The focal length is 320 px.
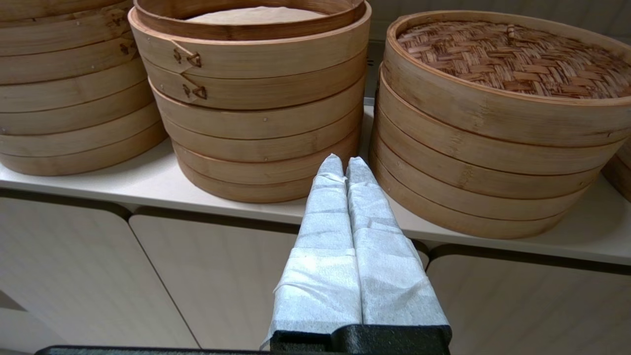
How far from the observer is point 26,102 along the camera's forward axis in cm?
37.3

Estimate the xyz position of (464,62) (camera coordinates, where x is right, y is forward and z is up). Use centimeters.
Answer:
(15.2, 32.5, 12.0)

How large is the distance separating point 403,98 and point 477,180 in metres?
0.115

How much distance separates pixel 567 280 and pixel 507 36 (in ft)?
1.000

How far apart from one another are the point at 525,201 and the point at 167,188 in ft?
1.419

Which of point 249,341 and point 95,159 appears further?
point 249,341

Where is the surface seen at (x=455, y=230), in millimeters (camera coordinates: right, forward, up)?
(166, 379, -60)

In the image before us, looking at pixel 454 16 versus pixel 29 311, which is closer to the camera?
pixel 454 16

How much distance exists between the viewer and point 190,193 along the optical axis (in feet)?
1.403

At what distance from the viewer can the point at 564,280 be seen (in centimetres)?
39.3

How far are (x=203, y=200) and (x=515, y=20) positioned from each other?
461mm

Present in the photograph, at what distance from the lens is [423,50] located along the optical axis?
1.129 ft

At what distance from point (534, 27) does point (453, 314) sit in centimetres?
41.2

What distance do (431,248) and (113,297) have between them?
0.662 m

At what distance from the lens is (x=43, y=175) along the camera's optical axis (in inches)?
17.75

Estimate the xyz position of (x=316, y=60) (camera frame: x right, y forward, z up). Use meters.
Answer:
(0.001, 0.310, 0.116)

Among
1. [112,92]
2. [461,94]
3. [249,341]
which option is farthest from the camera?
[249,341]

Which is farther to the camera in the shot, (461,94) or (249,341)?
(249,341)

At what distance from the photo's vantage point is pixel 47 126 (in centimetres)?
39.7

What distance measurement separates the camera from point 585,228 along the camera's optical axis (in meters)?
0.377

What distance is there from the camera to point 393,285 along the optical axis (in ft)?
0.259

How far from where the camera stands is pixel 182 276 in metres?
0.555

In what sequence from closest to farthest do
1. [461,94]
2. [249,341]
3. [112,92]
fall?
1. [461,94]
2. [112,92]
3. [249,341]
